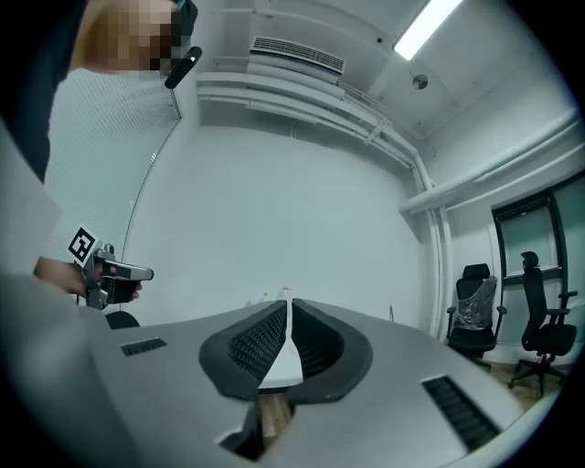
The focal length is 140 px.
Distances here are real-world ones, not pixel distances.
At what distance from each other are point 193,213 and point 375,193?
6.625 ft

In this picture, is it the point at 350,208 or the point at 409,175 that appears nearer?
the point at 350,208

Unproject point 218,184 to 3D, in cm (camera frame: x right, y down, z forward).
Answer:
(-64.7, -41.7, 110.4)

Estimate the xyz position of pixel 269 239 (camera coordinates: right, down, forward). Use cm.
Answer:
(-18.8, 7.1, 111.9)

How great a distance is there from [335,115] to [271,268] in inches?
66.28

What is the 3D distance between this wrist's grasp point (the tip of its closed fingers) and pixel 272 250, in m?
1.017

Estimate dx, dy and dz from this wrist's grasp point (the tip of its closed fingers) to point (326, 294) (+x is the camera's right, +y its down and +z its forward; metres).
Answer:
(0.314, 0.510, 1.033)

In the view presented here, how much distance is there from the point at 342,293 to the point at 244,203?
3.933 feet

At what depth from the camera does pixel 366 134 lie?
4.490 ft

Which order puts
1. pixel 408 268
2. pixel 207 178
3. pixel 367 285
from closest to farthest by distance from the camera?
pixel 207 178, pixel 367 285, pixel 408 268

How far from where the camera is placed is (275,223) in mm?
1164

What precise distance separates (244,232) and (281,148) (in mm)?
991

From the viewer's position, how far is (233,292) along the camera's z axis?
3.117 ft

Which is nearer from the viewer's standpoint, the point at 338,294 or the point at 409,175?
the point at 338,294

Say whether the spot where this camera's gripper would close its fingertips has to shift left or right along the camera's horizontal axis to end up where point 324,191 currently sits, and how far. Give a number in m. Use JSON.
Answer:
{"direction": "right", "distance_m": 0.347}

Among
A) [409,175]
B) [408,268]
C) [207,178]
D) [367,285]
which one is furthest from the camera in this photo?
[409,175]

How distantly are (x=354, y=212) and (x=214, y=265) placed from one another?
1.431m

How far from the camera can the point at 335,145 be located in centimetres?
160.8

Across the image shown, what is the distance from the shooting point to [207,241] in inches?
38.48

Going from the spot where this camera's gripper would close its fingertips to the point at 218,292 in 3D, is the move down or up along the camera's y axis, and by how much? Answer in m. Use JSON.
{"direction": "down", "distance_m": 0.403}

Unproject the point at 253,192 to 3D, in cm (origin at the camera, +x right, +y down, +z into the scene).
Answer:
(-34.0, -34.4, 117.2)

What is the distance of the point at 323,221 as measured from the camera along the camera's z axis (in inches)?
50.86

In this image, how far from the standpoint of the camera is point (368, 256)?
4.437 ft

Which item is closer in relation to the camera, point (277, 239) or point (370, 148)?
point (277, 239)

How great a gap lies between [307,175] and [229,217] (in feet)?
2.832

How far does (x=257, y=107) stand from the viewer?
1186 mm

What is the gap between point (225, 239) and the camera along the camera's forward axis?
1.023 meters
